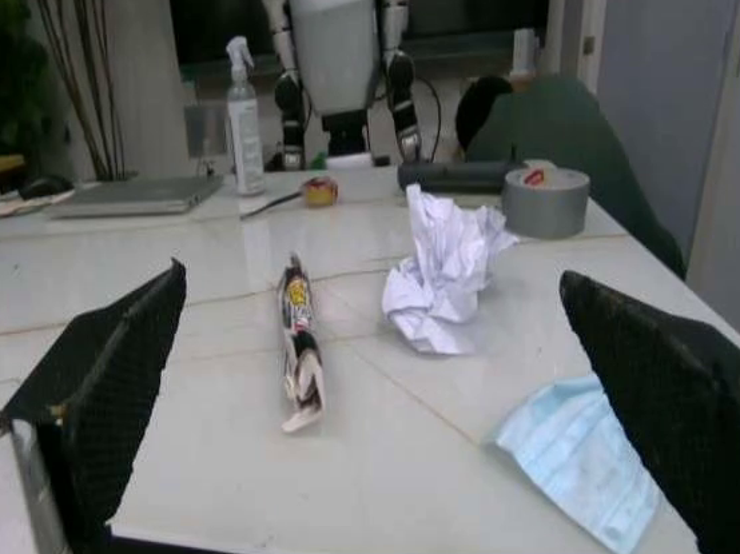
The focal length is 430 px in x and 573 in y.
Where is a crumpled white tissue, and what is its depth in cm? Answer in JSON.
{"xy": [444, 277], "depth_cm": 43.1}
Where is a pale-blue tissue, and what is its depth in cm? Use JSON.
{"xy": [569, 462], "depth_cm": 26.4}
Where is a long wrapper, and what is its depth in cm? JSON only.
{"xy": [299, 337], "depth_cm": 34.8}
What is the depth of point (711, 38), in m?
1.03
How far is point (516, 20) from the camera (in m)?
2.13
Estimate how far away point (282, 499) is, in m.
0.26
